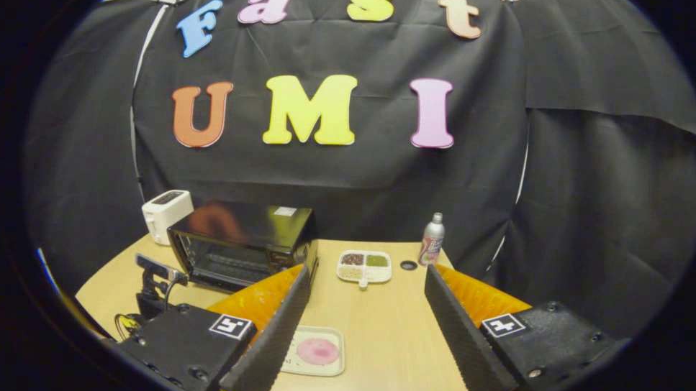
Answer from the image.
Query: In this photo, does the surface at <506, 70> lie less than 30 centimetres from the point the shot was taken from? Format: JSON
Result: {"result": false}
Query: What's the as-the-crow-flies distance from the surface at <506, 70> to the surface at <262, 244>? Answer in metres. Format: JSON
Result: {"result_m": 1.035}
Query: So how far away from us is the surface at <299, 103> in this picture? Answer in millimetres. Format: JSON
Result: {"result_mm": 697}
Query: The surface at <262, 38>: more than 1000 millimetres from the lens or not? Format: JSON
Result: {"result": false}
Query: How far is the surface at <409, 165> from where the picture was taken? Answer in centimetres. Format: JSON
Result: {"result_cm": 74.4}
